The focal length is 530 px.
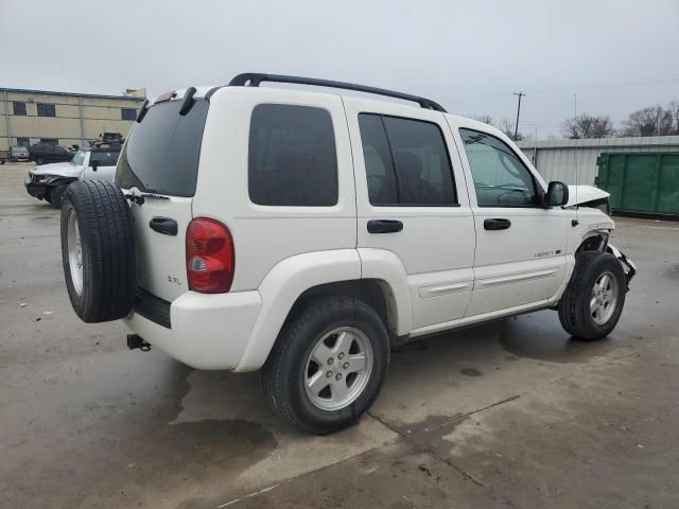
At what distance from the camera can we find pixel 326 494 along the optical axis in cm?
260

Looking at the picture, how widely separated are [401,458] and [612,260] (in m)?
3.06

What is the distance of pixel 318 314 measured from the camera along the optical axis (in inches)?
115

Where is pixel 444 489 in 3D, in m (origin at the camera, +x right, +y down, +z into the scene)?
(0.52, 1.17, 2.64)

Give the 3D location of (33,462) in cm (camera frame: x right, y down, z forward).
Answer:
(-164, 112, 284)

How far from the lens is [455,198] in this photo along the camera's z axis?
11.8 feet

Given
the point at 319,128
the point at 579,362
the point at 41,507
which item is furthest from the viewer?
the point at 579,362

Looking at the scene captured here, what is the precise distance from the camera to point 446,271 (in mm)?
3545

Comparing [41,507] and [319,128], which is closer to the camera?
[41,507]

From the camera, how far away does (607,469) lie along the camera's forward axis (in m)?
2.83

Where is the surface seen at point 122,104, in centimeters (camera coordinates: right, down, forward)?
(-2564, -1774, 6259)

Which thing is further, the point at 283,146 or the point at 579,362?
the point at 579,362

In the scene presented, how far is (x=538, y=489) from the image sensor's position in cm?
266

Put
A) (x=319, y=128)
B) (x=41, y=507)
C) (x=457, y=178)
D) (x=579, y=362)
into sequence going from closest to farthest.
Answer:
1. (x=41, y=507)
2. (x=319, y=128)
3. (x=457, y=178)
4. (x=579, y=362)

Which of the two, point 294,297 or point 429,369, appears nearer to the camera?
point 294,297

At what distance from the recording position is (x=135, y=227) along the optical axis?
3068 millimetres

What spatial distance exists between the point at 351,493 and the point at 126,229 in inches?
71.6

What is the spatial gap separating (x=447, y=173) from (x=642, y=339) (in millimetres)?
2854

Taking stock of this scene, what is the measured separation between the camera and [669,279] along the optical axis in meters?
7.64

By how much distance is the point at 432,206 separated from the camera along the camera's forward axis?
346 cm

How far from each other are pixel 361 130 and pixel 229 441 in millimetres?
1991

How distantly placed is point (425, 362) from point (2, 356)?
3.46m

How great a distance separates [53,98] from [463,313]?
68026mm
